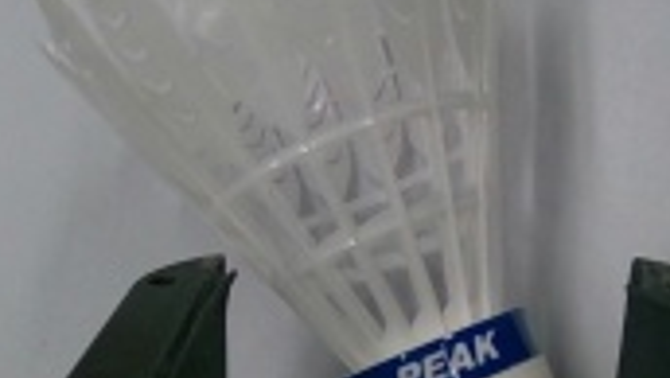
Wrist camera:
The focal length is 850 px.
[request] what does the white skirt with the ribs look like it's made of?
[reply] It looks like thin, translucent moulded plastic.
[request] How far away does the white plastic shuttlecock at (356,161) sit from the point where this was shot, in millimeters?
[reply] 91 mm
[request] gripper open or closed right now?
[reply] Open, jaws well apart
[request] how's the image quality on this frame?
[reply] Soft and a bit blurry, dull lighting
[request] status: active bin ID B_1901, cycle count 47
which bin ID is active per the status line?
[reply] The active bin ID is B_1901.
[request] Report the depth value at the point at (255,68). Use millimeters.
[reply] 91 mm
